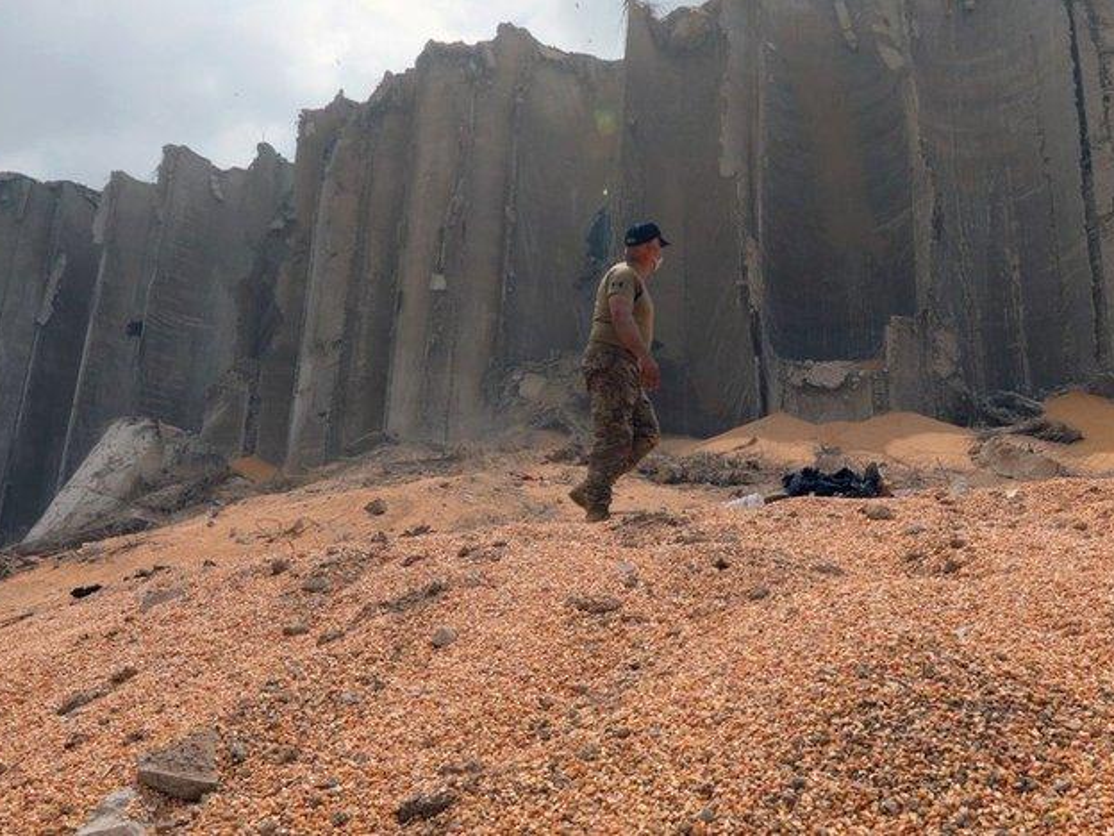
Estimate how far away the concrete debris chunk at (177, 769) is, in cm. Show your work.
Endpoints: (135, 767), (218, 767)
Real size ≈ 19.8 cm
Size in pixels = 218 - 135 = 83 px
Focal length ≈ 1000 px
Distance = focal length · real size / size in pixels = 1000 · 19.8 / 83 = 238.6 cm
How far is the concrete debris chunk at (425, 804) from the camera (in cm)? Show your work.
Endpoints: (394, 811), (456, 800)
Real size ≈ 13.3 cm
Size in pixels = √((456 - 394)² + (811 - 800)²) = 63 px
Distance = focal length · real size / size in pixels = 1000 · 13.3 / 63 = 211.1 cm
